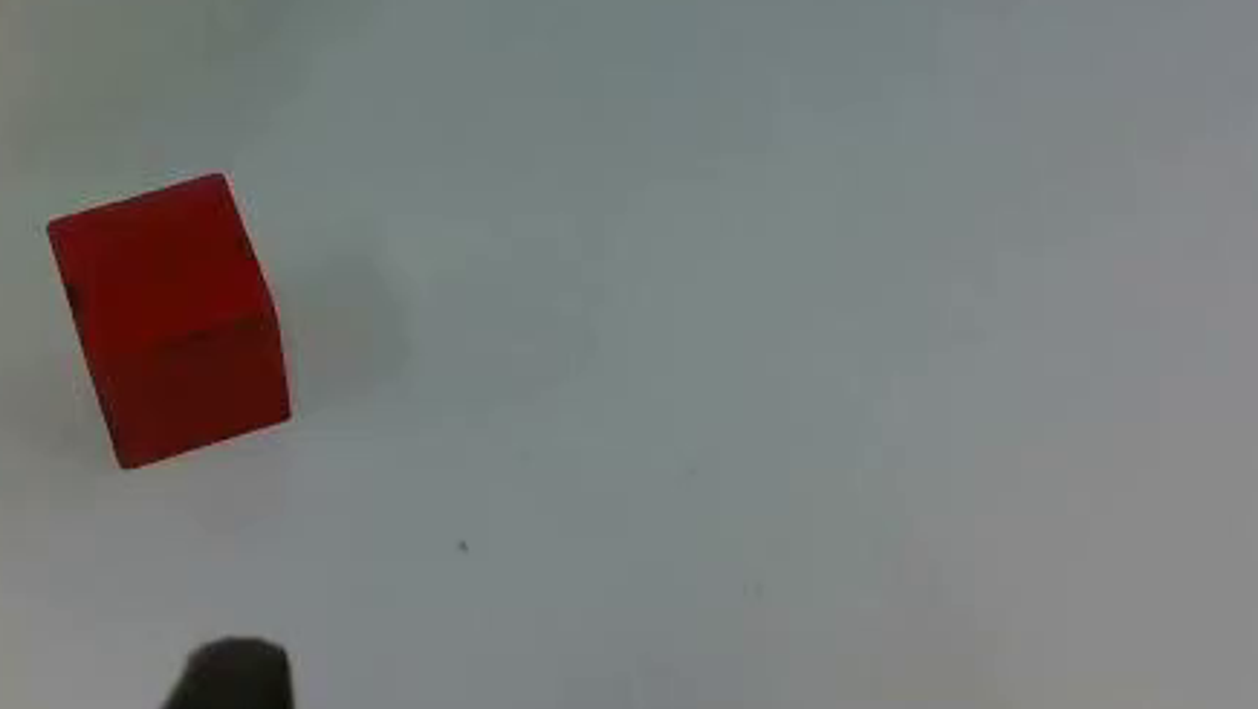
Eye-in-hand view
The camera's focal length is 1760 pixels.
(1) How wide is the red block, so I know how far to open the claw? (Unit: m) A rough figure will do.
Solution: about 0.05 meters
(2) Camera distance of the red block? (Unit: m) A rough figure will do.
Solution: about 0.44 meters
